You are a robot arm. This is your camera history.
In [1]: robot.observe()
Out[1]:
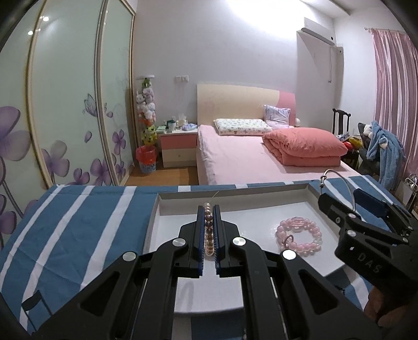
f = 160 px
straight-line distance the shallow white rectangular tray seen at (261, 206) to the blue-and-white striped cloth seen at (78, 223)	37.1 centimetres
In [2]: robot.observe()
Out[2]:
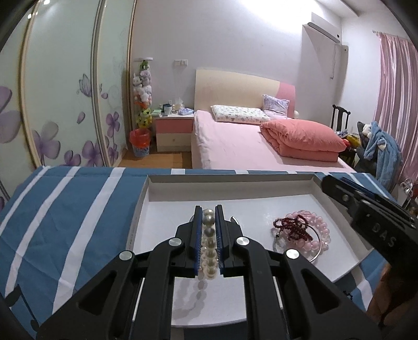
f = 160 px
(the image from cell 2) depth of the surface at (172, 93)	187.7 centimetres
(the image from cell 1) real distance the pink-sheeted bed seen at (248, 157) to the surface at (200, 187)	102.4 centimetres
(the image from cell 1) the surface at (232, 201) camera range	30.0 centimetres
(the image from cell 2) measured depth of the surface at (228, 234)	8.2 centimetres
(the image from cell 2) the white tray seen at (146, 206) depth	22.0 centimetres
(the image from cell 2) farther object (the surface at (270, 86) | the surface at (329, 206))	the surface at (270, 86)
